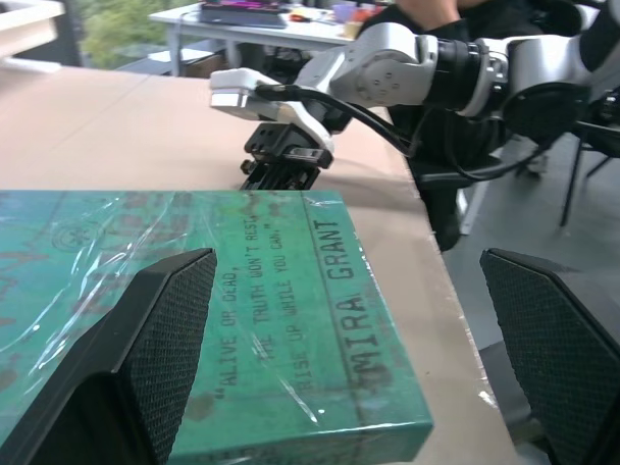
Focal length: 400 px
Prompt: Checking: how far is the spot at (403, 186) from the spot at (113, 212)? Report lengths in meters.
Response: 0.272 m.

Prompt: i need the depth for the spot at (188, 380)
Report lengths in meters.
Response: 0.081 m.

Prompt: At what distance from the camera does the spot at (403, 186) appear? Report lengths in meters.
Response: 0.404 m.

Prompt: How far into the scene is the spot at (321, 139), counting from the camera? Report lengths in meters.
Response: 0.343 m.

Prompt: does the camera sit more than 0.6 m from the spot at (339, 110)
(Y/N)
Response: N.

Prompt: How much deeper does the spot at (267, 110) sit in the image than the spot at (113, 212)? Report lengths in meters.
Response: 0.104 m.

